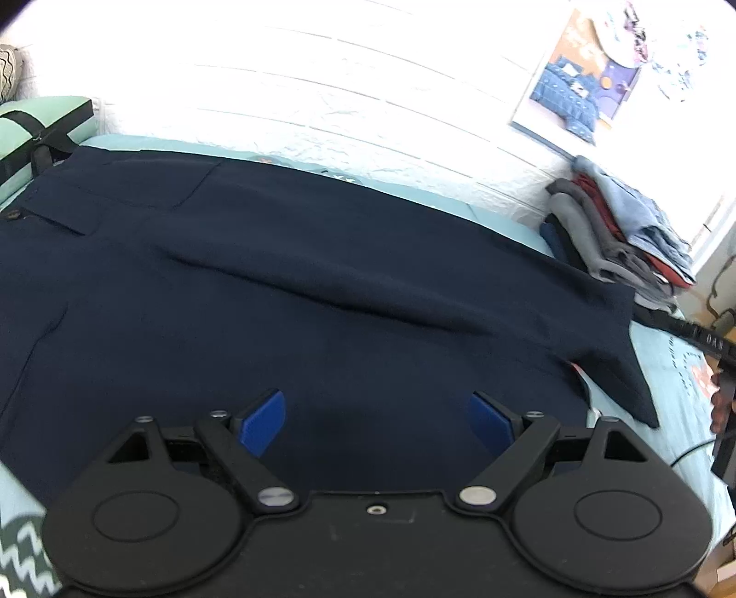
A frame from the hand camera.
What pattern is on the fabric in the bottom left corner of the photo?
It has a white zigzag pattern on a dark green or grey background.
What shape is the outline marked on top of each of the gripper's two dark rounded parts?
Each outline is an oval.
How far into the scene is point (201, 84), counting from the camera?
0.383 m.
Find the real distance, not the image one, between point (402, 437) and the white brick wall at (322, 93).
Around 0.466 m, point to point.
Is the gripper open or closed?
It is open.
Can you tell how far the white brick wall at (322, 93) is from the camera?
That's 0.423 m.
